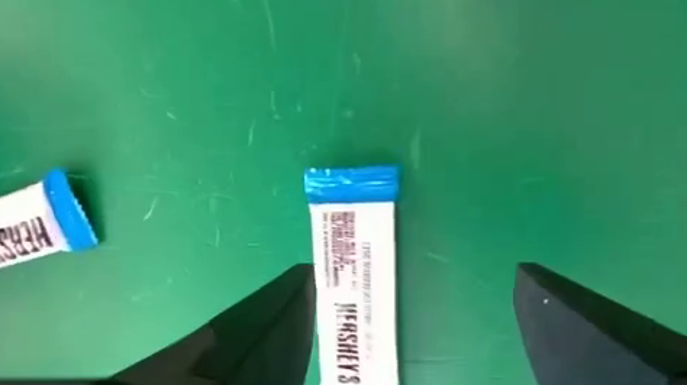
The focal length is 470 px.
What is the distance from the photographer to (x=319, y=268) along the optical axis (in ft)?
0.55

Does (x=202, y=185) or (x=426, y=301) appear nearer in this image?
(x=426, y=301)

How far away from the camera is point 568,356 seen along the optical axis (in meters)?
0.08

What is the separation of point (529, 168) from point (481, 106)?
0.086 feet

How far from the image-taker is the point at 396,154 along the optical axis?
16.3 centimetres

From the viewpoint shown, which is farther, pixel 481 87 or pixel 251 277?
pixel 251 277

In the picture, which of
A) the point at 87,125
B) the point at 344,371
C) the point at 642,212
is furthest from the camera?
the point at 87,125

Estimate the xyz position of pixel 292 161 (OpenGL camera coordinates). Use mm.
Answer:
(-18, 11, -174)

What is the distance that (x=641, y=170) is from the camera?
0.467 ft

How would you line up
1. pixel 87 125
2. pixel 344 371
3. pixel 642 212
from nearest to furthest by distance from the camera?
pixel 642 212 < pixel 344 371 < pixel 87 125

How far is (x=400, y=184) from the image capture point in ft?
0.54

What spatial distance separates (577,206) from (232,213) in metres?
0.12

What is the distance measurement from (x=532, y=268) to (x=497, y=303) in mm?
63

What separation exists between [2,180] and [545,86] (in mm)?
222

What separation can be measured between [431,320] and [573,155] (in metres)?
0.07

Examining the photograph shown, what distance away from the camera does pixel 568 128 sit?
0.15m

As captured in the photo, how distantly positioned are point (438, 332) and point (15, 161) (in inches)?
7.43

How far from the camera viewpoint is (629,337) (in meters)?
0.07

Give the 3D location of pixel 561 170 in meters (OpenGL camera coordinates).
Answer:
(0.072, 0.007, -0.149)

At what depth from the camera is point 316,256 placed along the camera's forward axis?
6.54 inches

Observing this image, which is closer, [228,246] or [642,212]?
[642,212]

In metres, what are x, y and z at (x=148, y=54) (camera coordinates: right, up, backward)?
(-0.074, 0.053, -0.186)

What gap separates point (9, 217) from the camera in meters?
0.20
